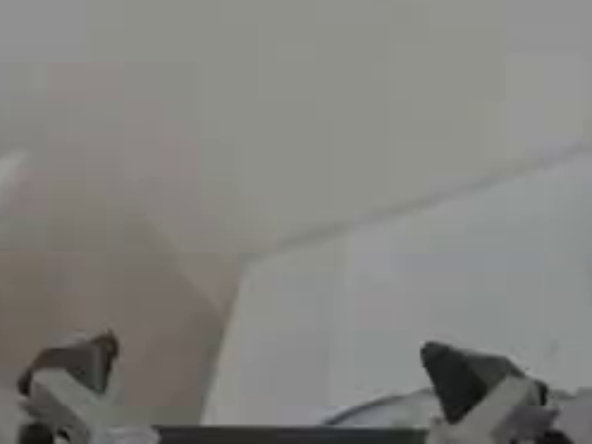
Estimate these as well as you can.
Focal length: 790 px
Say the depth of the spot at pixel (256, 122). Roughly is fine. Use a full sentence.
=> The distance between the lens and the spot at pixel (256, 122) is 0.78 m.
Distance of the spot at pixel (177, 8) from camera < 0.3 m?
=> nope
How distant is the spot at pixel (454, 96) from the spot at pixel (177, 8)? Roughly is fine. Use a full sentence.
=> The distance of the spot at pixel (177, 8) from the spot at pixel (454, 96) is about 0.27 m.
